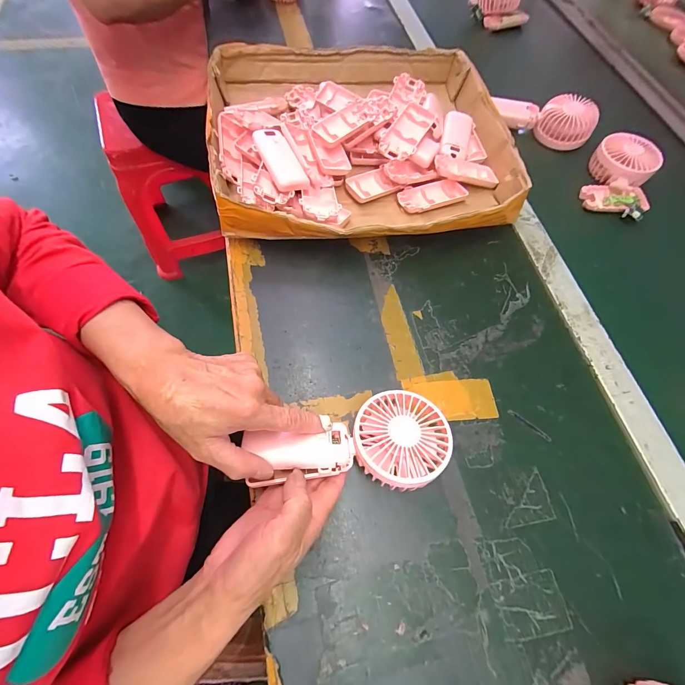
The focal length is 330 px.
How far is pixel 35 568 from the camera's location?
0.176 m

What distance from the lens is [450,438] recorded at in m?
0.301

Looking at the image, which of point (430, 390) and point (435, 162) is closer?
point (430, 390)

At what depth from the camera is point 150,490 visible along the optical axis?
310 millimetres

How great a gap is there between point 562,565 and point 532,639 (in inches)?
2.66

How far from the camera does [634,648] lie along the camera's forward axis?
0.926 ft

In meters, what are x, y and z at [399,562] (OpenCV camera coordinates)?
(0.052, 0.199, 0.300)

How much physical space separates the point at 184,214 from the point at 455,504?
1.377 metres

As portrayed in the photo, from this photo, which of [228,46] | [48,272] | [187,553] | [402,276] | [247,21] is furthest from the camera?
[247,21]

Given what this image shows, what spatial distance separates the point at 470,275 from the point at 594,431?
0.741 feet

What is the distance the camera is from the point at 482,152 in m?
0.506

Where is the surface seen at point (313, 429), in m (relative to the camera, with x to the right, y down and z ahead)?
(-0.025, 0.076, 0.289)

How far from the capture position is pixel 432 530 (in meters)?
0.311

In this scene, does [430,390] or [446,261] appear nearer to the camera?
[430,390]

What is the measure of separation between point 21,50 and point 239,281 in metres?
2.168

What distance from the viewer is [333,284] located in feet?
1.378

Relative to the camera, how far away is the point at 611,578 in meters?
0.305

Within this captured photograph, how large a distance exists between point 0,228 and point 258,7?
0.681m

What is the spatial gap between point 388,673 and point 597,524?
237mm

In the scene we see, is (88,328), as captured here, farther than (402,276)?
No

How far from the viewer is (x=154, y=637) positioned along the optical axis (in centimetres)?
23.0

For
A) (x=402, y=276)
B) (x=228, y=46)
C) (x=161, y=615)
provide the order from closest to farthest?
1. (x=161, y=615)
2. (x=402, y=276)
3. (x=228, y=46)

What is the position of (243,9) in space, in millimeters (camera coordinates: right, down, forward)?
(-192, -646, 641)
